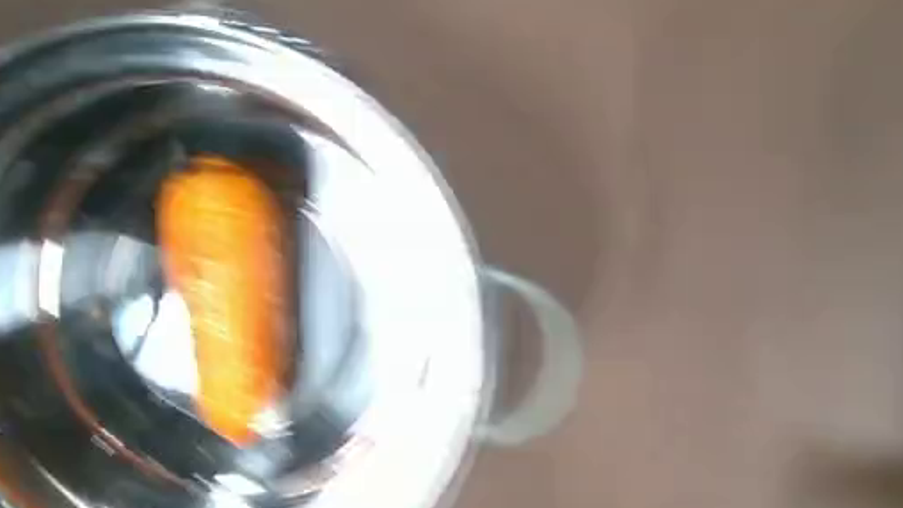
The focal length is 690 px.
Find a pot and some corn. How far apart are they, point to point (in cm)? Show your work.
Pot: pixel (411, 329), depth ≈ 34.6 cm
Corn: pixel (226, 295), depth ≈ 32.4 cm
Difference across the image ≈ 8.8 cm
Depth difference = 34.6 - 32.4 = 2.2 cm
Straight-line distance = √(difference across the image² + depth difference²) = √(8.8² + 2.2²) = 9.1 cm
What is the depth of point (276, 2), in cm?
37.6
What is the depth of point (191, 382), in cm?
36.0
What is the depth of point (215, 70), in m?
0.291
